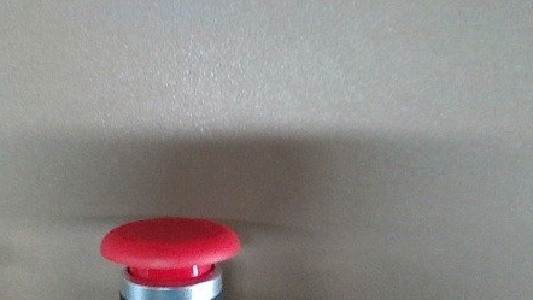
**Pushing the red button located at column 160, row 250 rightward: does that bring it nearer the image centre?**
yes

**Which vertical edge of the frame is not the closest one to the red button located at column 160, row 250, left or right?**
right

